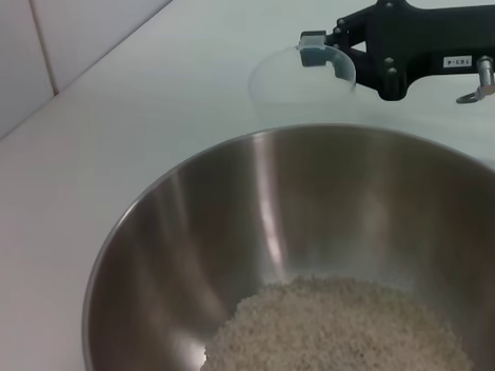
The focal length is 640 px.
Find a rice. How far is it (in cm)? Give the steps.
Location: (333, 324)
Opposite edges: (224, 324), (444, 324)
Size in pixels = 444 − 224 = 220 px
Physical size ≈ 12.3 cm
Distance = focal length × physical size ÷ size in pixels = 640 × 12.3 ÷ 220 = 35.8 cm
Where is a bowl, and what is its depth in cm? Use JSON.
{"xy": [396, 210], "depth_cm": 38.3}
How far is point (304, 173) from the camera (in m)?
0.39
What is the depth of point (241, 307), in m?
0.37
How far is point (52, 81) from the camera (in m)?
0.56
